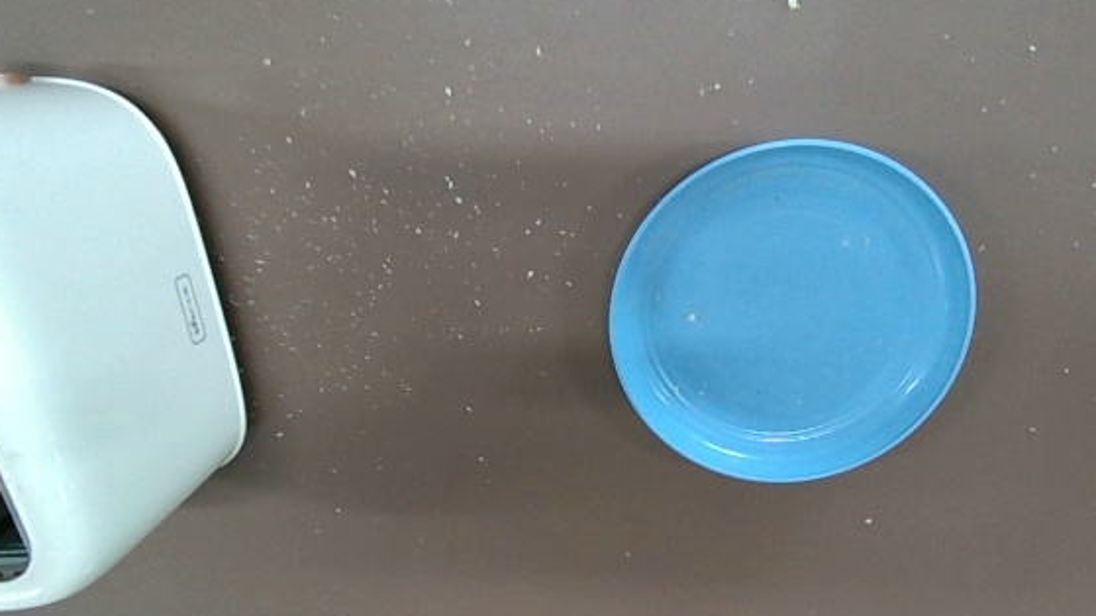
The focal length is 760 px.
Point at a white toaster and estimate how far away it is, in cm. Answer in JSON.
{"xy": [110, 412], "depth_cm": 34.6}
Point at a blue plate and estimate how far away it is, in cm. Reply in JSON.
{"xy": [793, 310], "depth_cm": 43.1}
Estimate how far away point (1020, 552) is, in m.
0.502
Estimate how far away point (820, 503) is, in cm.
49.3
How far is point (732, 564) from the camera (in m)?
0.516
